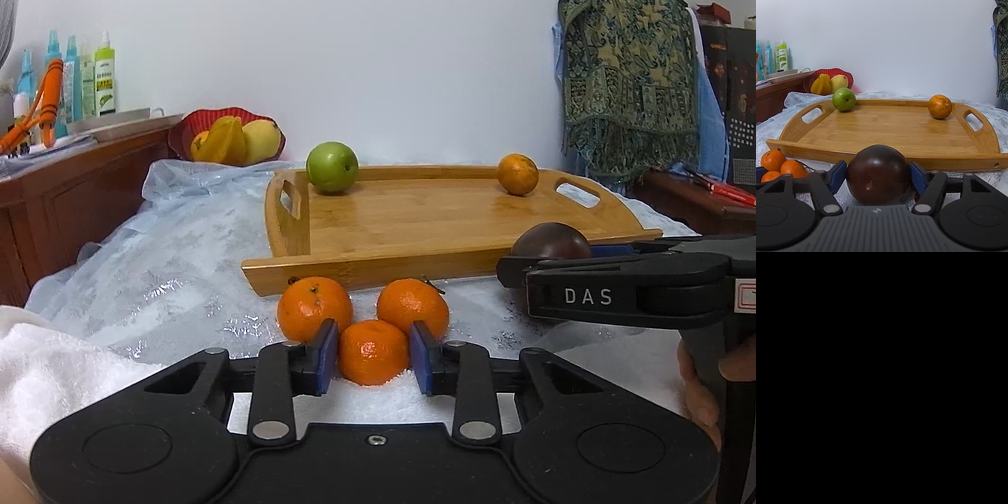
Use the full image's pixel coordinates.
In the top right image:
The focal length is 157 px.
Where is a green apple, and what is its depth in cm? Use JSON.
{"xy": [844, 99], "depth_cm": 35.6}
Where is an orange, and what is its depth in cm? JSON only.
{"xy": [939, 106], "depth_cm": 29.6}
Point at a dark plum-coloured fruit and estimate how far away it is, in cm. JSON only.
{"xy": [878, 174], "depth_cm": 11.2}
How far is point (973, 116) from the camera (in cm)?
31.5
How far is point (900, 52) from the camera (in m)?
0.661
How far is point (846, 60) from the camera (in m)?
0.726
